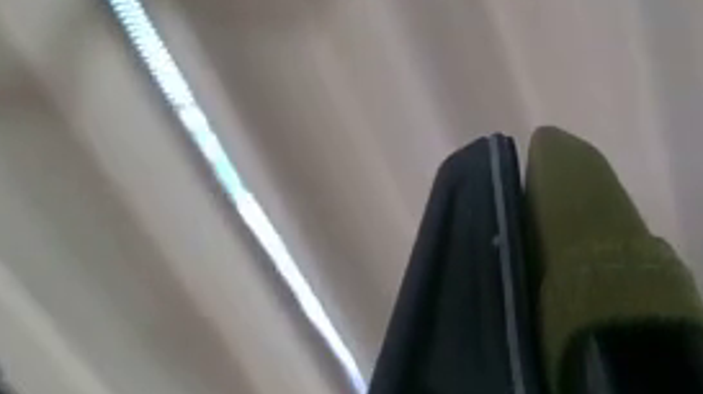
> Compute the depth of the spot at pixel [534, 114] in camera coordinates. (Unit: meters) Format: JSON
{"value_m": 0.805}
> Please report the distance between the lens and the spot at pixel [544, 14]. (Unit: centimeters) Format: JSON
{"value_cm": 72.5}
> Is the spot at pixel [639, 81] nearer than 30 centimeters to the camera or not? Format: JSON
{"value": false}
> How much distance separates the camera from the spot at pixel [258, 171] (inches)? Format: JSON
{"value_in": 29.9}
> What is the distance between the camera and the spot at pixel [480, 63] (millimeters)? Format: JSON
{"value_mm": 757}
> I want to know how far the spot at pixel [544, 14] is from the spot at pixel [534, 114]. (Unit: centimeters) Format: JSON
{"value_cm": 11.3}
